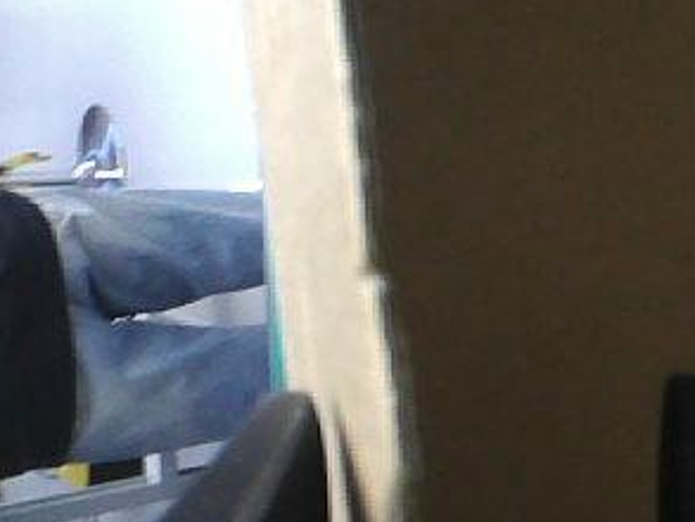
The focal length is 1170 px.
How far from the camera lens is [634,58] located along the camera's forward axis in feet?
0.525

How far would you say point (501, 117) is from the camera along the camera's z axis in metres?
0.153

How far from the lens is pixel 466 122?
151 mm

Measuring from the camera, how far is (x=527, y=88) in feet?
0.506

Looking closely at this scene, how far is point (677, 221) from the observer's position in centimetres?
16.1

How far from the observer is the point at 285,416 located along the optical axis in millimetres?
111

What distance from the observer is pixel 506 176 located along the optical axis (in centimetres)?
15.2

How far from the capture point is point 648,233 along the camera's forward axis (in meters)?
0.159

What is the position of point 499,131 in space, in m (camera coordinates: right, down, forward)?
(0.020, -0.017, 0.152)

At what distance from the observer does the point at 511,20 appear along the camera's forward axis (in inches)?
6.06

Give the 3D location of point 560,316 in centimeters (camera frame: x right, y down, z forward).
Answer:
(2.8, 0.7, 15.4)
